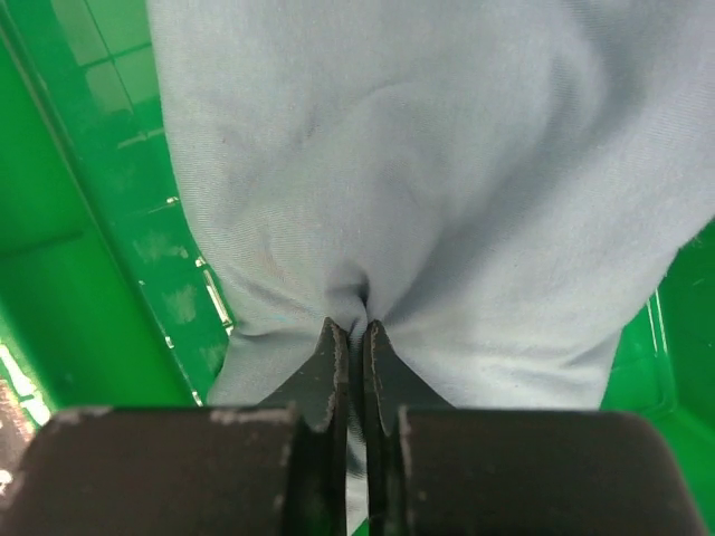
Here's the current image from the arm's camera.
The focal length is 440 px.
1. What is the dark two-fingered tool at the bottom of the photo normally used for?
Gripping and picking things up
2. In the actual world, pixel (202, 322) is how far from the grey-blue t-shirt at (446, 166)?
The segment joining pixel (202, 322) and the grey-blue t-shirt at (446, 166) has a length of 4.7in.
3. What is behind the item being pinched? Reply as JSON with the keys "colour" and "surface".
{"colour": "green", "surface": "shiny plastic"}
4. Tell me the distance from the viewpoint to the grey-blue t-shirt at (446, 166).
The image puts the grey-blue t-shirt at (446, 166) at a depth of 6.0in.
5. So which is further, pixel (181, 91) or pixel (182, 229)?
Looking at pixel (181, 91) and pixel (182, 229), the one further back is pixel (182, 229).
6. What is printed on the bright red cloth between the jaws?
The cloth between the jaws is greyish blue, not bright red, and no print is visible on it.
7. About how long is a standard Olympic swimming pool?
50 metres
